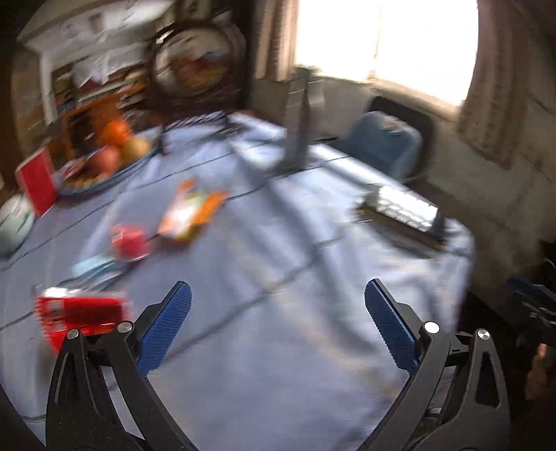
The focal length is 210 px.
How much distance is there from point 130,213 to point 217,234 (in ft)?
0.563

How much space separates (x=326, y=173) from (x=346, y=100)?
97.3 cm

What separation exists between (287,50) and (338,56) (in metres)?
0.344

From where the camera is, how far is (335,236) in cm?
28.0

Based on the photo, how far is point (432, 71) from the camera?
62.6 cm

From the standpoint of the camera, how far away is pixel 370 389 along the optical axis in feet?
0.424

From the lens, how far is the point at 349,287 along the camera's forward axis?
8.62 inches

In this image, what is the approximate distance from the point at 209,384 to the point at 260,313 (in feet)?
0.284

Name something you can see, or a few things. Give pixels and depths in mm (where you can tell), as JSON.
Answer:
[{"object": "orange snack bag", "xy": [189, 213]}, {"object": "pale blue wrapper", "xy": [92, 269]}, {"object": "red packet", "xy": [78, 314]}, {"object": "fruit plate", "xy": [104, 163], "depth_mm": 349}, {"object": "blue tablecloth", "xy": [278, 271], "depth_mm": 235}, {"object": "white bowl", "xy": [14, 224]}]

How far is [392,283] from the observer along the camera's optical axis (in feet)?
0.724

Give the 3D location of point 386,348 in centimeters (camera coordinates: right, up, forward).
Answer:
(10.4, -12.2, 16.1)

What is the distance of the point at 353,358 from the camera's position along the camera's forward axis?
0.156m

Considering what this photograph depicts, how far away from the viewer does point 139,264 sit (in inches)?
8.83

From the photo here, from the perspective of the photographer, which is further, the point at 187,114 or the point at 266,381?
the point at 187,114

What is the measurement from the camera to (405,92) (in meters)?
0.800

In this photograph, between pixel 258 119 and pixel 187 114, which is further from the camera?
pixel 258 119

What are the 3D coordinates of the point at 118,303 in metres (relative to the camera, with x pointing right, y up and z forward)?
(-0.156, -0.079, 0.154)

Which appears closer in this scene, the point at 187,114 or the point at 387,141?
the point at 187,114
